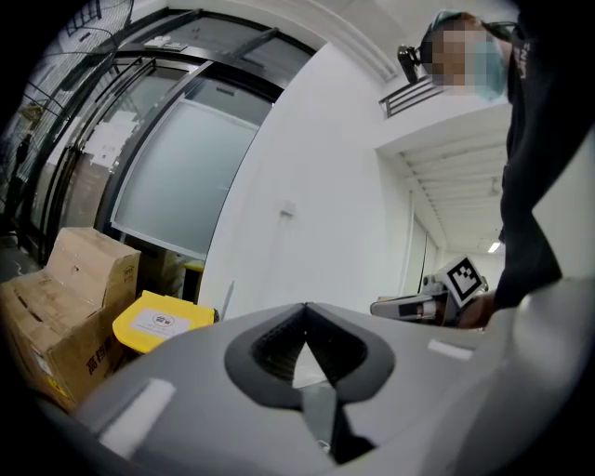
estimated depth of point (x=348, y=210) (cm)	115
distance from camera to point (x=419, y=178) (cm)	180
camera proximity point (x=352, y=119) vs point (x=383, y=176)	point (x=352, y=119)
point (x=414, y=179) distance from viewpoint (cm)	187
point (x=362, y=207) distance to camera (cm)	125
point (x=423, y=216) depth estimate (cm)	238
